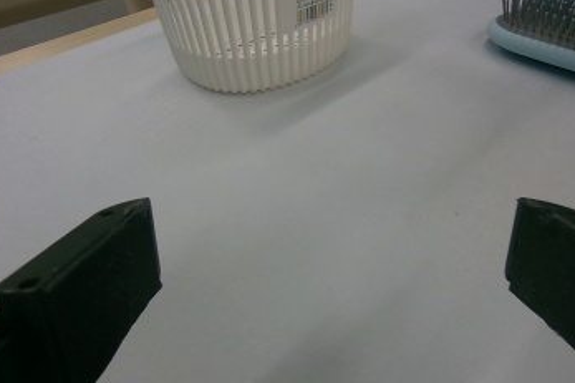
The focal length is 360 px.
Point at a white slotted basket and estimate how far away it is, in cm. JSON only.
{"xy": [257, 35], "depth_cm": 23.6}
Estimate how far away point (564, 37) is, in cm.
27.4
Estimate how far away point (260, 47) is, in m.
0.24
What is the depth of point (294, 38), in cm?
24.1
